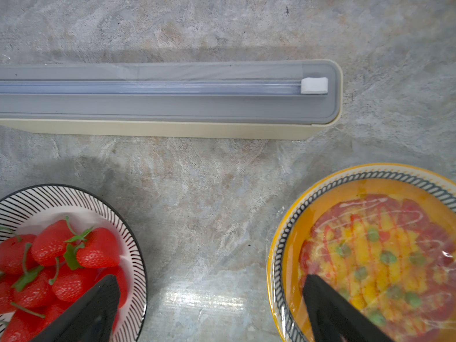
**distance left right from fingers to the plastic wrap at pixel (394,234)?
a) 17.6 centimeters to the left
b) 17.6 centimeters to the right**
b

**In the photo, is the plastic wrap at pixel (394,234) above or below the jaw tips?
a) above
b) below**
a

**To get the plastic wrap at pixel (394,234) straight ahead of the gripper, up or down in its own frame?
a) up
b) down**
b

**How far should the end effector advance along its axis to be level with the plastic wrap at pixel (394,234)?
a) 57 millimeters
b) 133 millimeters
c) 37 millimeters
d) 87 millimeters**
d

